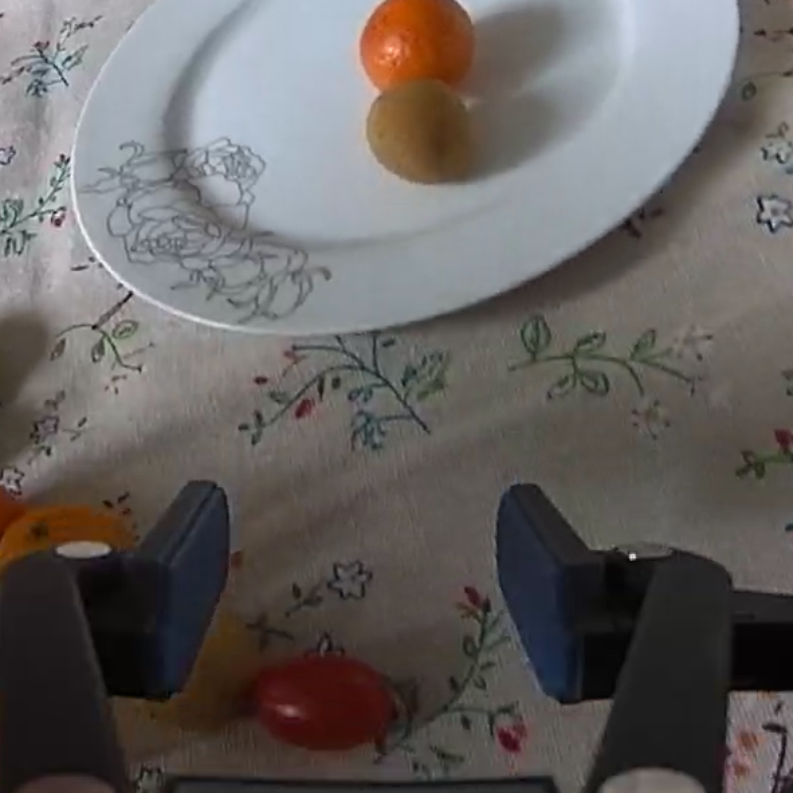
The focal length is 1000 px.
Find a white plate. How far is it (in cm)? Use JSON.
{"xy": [232, 189], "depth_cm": 28.8}
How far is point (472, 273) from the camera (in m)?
0.232
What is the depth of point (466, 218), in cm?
25.1
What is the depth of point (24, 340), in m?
0.286
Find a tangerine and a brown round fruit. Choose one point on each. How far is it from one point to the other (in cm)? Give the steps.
Tangerine: at (419, 32), depth ≈ 26.5 cm
Brown round fruit: at (419, 129), depth ≈ 25.0 cm
Offset in the image plane ≈ 2.9 cm
Depth offset = 26.5 − 25.0 = 1.5 cm
Straight-line distance = √(offset in the image plane² + depth offset²) = √(2.9² + 1.5²) = 3.3 cm
